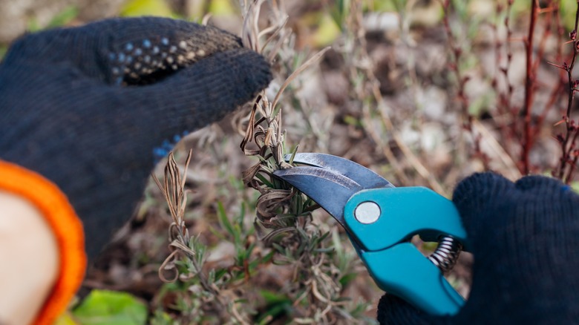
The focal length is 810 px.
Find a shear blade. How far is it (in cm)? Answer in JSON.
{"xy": [342, 168], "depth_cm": 45.3}
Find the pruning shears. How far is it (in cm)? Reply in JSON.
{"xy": [387, 227], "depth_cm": 43.3}
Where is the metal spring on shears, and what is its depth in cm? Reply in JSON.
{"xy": [446, 254], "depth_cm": 42.6}
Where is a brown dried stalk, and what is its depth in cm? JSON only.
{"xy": [178, 222], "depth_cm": 47.1}
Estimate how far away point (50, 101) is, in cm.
39.3
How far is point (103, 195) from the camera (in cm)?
38.9
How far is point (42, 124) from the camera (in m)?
0.384
